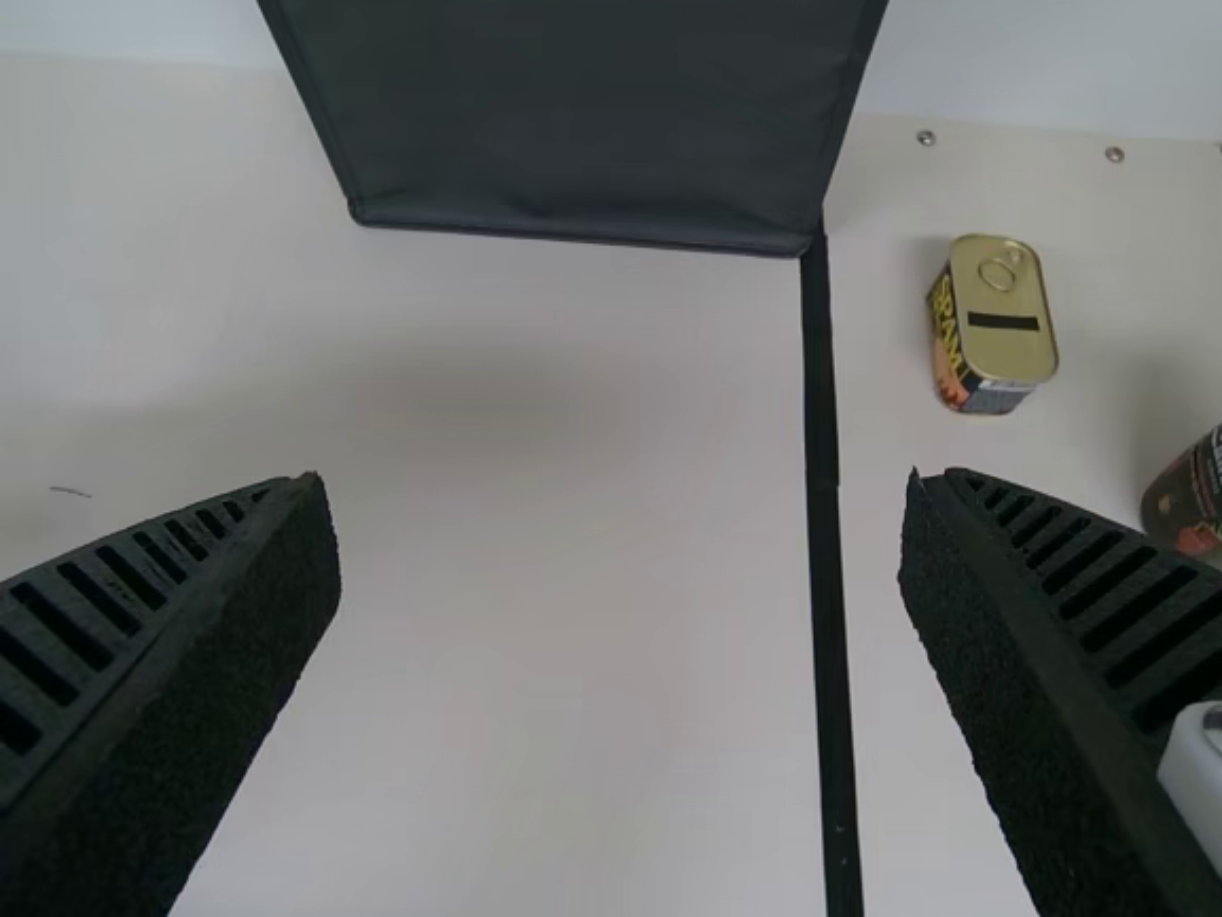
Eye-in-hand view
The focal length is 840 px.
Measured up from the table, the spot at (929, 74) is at 34 mm.
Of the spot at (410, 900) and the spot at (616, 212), the spot at (616, 212) is higher.
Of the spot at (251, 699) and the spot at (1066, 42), the spot at (1066, 42) is lower.
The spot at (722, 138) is 92 mm above the table.
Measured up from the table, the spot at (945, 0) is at 91 mm.
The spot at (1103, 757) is 365 mm above the table.
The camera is 433 mm above the table.
